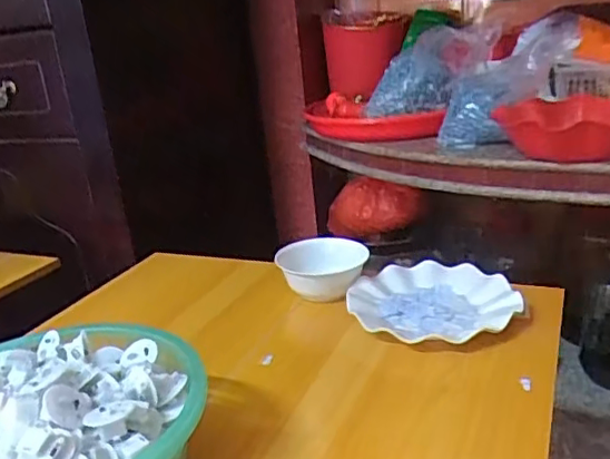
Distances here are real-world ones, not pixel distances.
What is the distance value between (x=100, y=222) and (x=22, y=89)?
0.25 meters

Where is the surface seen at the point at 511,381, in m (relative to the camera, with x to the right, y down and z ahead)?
(0.191, 0.141, 0.581)

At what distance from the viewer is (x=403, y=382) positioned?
62.0 cm

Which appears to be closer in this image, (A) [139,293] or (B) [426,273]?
(B) [426,273]

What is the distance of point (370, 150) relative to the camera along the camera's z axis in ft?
3.88

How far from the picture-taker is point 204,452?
52.6cm

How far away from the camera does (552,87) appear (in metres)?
1.04

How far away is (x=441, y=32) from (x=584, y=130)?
293mm

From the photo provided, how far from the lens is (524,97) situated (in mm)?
1071

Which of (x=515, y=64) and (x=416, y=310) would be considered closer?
(x=416, y=310)

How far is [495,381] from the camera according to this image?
0.58 m

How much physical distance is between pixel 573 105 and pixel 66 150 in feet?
2.76

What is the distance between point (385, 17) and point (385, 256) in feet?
1.82

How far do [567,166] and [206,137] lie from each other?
81.2 centimetres

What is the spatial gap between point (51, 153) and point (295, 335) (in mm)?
547

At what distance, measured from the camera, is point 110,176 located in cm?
102.9

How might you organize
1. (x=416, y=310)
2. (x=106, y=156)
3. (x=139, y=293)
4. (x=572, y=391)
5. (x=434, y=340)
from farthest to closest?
(x=572, y=391), (x=106, y=156), (x=139, y=293), (x=416, y=310), (x=434, y=340)

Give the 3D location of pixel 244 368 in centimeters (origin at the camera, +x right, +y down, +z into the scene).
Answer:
(-8.0, 18.3, 83.0)

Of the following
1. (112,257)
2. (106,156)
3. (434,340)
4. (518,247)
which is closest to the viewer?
(434,340)

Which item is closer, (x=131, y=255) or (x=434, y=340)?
(x=434, y=340)

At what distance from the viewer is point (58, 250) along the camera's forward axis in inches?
45.39

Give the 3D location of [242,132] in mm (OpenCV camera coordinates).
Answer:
(-142, -220, 1419)

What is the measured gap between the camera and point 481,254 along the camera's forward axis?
1.51m
